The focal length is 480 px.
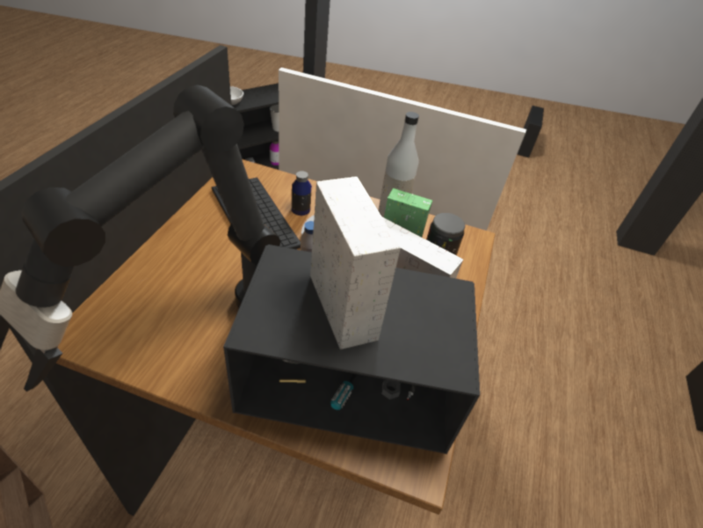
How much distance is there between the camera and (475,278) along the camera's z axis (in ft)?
3.783

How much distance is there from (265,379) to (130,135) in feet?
1.837

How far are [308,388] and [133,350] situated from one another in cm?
34.6

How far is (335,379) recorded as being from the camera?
2.979 feet

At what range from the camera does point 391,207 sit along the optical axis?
1.045m

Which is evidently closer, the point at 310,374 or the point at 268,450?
the point at 310,374

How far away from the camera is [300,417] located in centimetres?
84.6

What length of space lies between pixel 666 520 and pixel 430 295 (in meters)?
1.536

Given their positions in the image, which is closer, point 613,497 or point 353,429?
point 353,429

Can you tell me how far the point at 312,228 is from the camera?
1.033 metres

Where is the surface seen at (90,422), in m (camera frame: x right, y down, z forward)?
(-0.619, 0.376, 1.130)

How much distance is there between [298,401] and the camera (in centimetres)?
86.8

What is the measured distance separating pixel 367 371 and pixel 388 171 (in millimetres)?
596

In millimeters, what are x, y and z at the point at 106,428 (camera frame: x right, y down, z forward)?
(-618, 414, 1205)

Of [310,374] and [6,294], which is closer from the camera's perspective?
[6,294]

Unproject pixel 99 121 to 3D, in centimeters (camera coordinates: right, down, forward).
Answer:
(-47.2, -26.6, 89.4)

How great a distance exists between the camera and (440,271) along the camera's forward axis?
37.51 inches

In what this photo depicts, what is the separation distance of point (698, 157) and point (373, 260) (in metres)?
2.428

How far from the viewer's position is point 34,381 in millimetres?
682

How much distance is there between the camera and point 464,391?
69.6 cm

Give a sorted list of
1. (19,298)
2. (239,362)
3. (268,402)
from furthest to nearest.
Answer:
(268,402)
(239,362)
(19,298)

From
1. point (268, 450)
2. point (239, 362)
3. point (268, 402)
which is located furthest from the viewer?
point (268, 450)

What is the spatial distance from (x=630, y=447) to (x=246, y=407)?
5.527 feet
